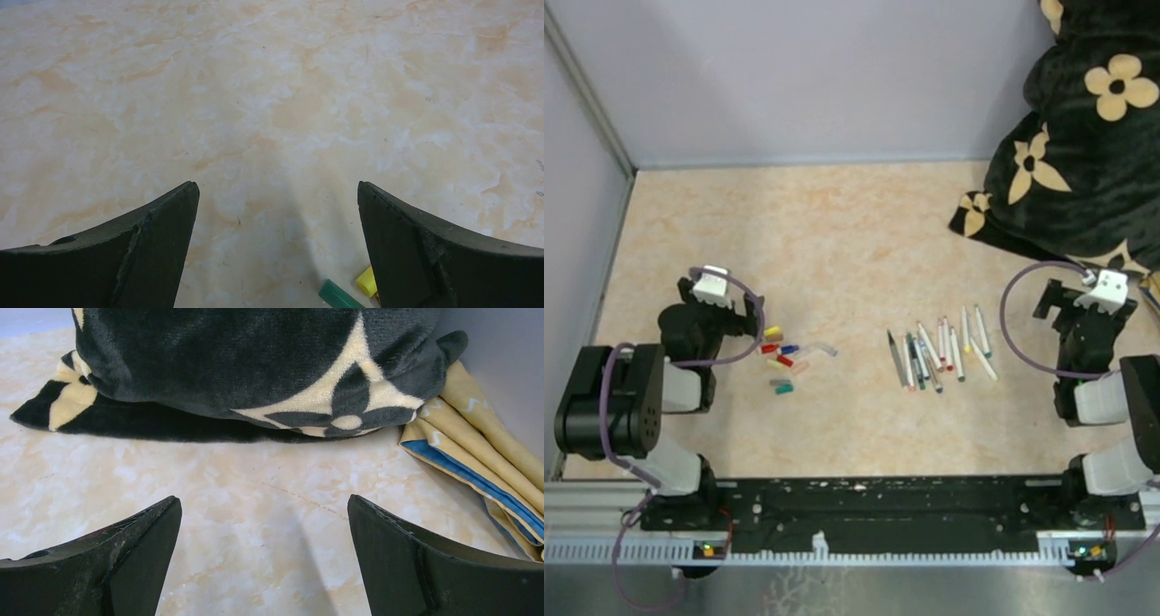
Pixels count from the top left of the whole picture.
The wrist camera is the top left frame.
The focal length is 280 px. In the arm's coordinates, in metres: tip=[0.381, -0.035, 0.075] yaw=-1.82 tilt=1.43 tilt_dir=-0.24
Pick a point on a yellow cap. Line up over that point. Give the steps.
Yellow cap: pixel (366, 281)
Spot straight below the gripper: (284, 225)
Offset right in the image ≈ 0.052 m
Offset up in the image ≈ -0.038 m
Image right, in the arm's axes = (cos(yaw), sin(yaw)) = (cos(-1.82), sin(-1.82)) = (-0.247, -0.969)
Image up, in the arm's axes = (-sin(yaw), cos(yaw)) = (0.969, -0.247)
Move = offset right × image right + offset up × image up = 0.052 × (-0.247, -0.969) + (-0.038) × (0.969, -0.247) = (-0.050, -0.041) m
Target = tip + move = (0.381, -0.035) + (-0.050, -0.041) = (0.331, -0.076) m
Length of the move = √((-0.050)² + (-0.041)²) = 0.065 m
Lined up before the move (within 0.02 m)? 0.065 ≥ 0.02, so no
